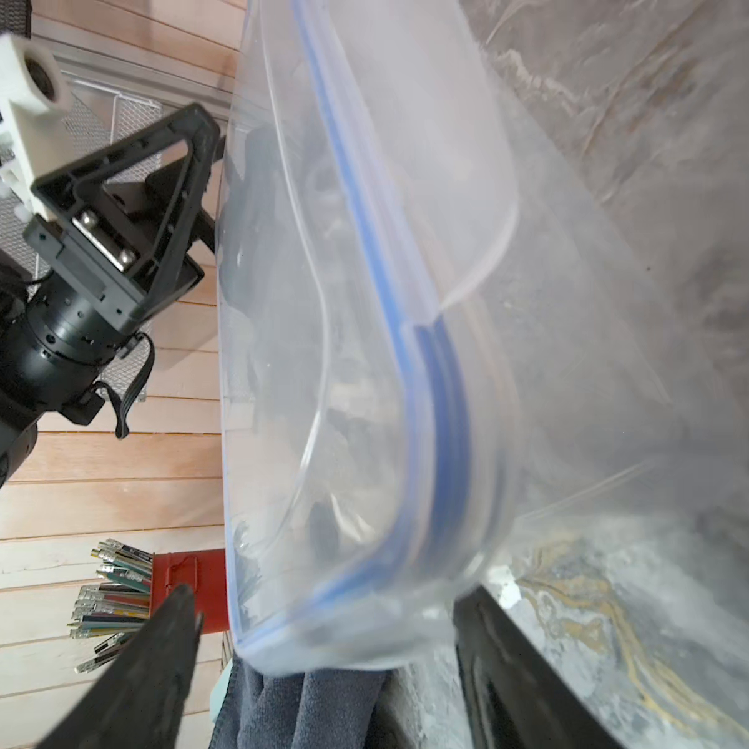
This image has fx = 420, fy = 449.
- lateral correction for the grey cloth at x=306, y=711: Left.
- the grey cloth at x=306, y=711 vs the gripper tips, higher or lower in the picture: Lower.
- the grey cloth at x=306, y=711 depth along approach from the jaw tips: 0.047 metres.
